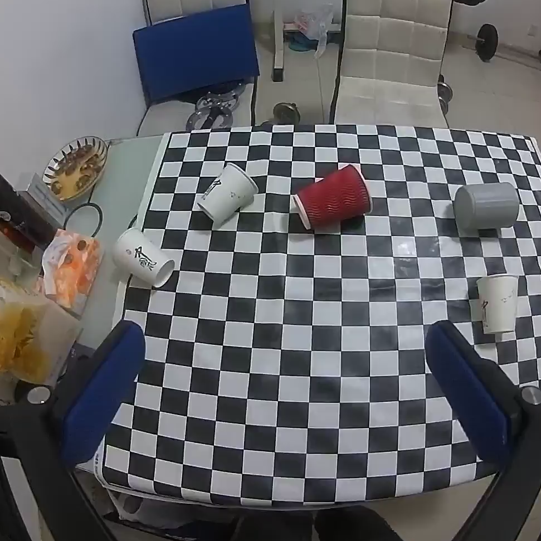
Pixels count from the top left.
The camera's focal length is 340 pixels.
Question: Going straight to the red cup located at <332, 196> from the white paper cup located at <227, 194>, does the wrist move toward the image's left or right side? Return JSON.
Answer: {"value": "right"}

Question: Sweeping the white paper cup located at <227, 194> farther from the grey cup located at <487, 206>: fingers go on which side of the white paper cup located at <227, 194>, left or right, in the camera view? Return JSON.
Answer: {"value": "right"}

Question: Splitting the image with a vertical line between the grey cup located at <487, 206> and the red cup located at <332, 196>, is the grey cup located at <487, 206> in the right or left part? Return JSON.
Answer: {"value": "right"}

